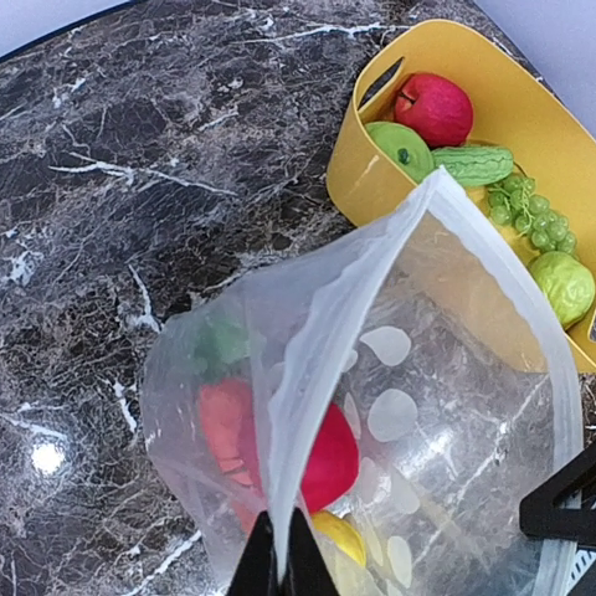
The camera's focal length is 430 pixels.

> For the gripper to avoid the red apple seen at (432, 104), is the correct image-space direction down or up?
Down
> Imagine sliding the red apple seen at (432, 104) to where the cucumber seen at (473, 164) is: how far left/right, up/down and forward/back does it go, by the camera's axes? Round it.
Right: 4cm; down: 5cm; forward: 2cm
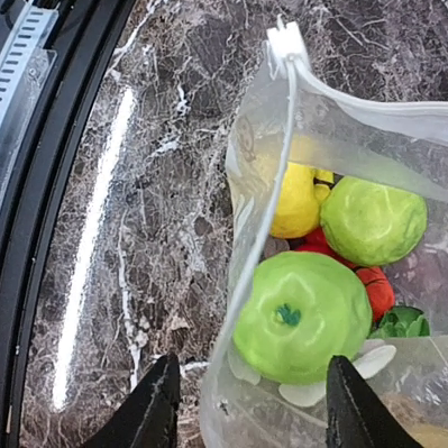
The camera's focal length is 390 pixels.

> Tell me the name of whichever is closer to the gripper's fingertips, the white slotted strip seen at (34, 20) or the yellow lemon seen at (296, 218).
The yellow lemon
